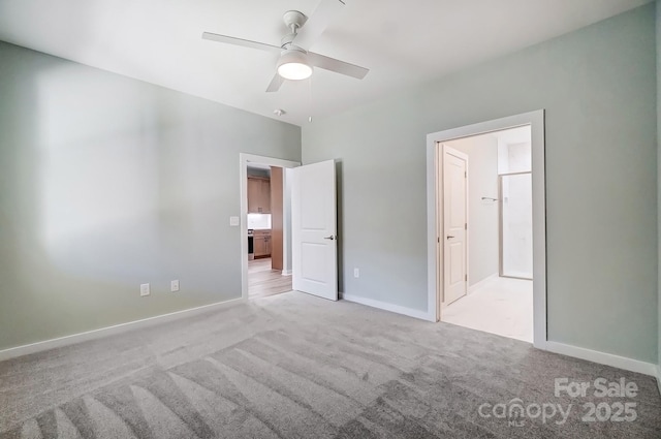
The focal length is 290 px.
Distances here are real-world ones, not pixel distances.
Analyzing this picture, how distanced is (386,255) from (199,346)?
2.32 meters

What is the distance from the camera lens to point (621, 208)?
2189mm

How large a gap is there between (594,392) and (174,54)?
424 centimetres

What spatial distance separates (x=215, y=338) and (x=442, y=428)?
2.18 metres

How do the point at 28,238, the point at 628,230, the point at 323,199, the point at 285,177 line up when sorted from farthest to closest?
the point at 285,177
the point at 323,199
the point at 28,238
the point at 628,230

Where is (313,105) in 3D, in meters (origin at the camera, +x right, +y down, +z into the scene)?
(-0.23, -1.56, 3.92)

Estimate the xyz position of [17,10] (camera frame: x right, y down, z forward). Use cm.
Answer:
(-228, -152, 208)

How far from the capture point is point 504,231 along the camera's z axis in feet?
18.9

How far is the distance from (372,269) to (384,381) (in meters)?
1.88

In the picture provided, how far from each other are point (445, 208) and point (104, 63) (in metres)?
4.00

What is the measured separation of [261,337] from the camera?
285 cm

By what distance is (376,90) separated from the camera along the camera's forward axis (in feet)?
11.3

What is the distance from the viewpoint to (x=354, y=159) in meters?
4.02

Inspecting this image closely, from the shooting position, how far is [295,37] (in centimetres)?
200

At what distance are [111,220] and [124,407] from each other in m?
1.93

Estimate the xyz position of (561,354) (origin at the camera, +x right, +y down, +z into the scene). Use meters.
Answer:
(1.96, 1.15, 2.42)

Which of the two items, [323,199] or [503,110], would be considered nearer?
[503,110]

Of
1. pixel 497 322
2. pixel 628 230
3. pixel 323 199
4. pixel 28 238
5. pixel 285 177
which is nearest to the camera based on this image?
pixel 628 230

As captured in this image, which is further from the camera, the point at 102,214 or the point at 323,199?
the point at 323,199

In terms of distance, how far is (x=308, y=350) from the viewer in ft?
8.34

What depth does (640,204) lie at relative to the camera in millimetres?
2119

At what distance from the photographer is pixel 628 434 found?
1.54 metres

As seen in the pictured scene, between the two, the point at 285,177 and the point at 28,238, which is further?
the point at 285,177
